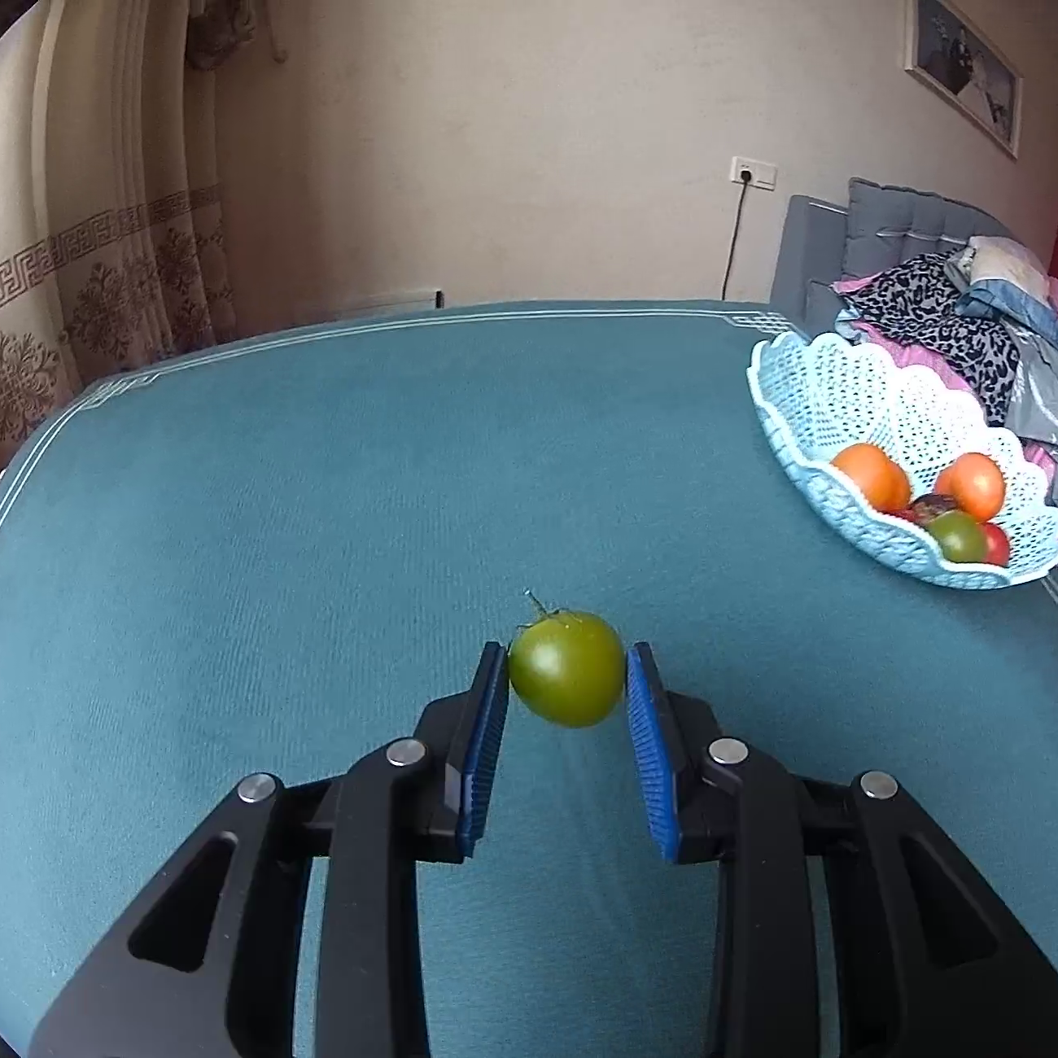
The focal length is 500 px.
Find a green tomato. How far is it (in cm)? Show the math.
Pixel: (566, 662)
Edges: (549, 721), (585, 612)
Apparent size = √((585 − 549)² + (721 − 612)²) = 115 px
Real size ≈ 2.9 cm
Distance from the camera = focal length × real size ÷ apparent size = 500 × 2.9 ÷ 115 = 12.6 cm
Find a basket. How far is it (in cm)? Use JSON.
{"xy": [828, 395], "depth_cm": 30.1}
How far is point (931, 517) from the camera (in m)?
0.206
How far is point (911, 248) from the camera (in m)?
1.204
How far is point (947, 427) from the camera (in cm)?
27.7
